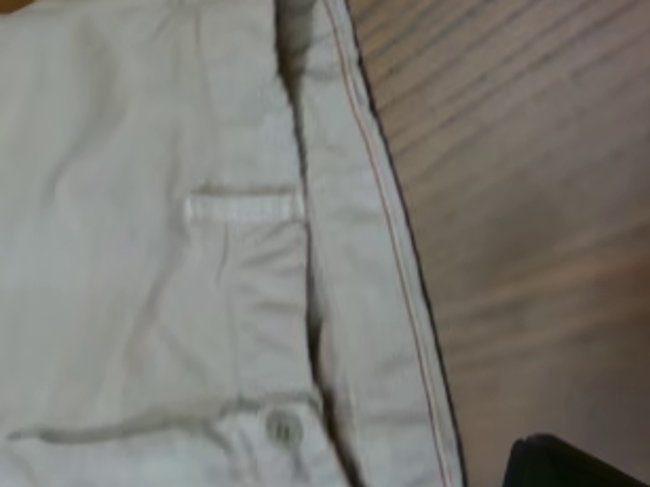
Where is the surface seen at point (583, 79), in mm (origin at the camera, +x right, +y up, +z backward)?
(89, 58, -262)

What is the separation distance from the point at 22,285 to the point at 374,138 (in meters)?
0.215

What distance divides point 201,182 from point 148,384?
0.358 feet

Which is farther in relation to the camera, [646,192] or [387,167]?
[387,167]

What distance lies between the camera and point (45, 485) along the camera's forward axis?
374 mm

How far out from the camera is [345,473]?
310mm

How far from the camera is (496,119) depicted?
0.896 ft

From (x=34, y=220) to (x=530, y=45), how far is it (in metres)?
0.256

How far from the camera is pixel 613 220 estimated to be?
265 millimetres

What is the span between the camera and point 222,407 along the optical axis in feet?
1.073

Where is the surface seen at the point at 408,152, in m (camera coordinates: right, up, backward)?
(0.032, 0.037, -0.285)

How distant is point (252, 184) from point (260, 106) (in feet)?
0.119

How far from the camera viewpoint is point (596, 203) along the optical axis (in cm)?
26.6

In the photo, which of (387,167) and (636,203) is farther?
(387,167)

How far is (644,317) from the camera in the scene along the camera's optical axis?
266mm

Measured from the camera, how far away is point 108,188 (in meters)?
0.336

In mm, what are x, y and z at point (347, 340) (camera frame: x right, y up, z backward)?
(8, -42, -304)

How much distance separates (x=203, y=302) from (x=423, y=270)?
0.339 feet

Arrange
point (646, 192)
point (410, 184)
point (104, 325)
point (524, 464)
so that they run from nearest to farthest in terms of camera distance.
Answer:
point (524, 464), point (646, 192), point (410, 184), point (104, 325)

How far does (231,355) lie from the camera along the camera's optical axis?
32.2 centimetres

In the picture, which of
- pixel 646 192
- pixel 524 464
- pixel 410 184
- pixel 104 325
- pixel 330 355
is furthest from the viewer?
pixel 104 325

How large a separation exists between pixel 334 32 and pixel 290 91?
0.031 metres

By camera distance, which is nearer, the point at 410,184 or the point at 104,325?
the point at 410,184
